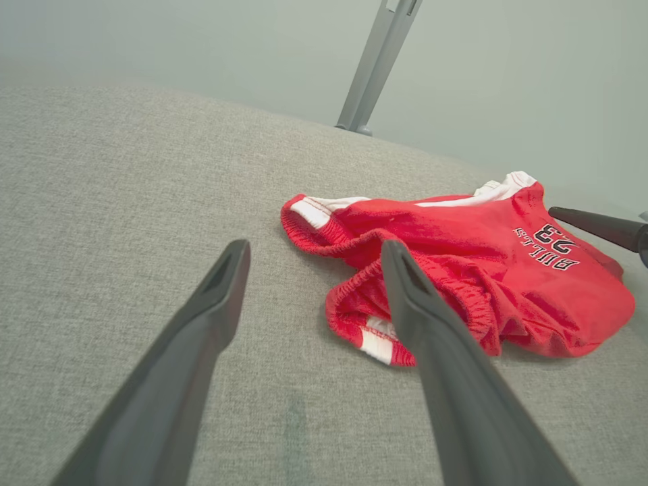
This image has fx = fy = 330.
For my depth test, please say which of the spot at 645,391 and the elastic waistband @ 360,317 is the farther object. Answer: spot at 645,391
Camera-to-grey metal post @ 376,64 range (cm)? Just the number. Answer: 63.1
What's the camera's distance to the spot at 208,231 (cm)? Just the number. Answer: 21.7
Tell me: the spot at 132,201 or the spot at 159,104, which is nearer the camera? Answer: spot at 132,201
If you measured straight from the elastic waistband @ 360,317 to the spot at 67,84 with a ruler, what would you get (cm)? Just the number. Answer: 34.7
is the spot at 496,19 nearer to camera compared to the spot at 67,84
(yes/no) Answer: no
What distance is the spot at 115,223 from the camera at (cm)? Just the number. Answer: 19.9
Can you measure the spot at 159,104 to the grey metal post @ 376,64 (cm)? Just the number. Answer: 47.0
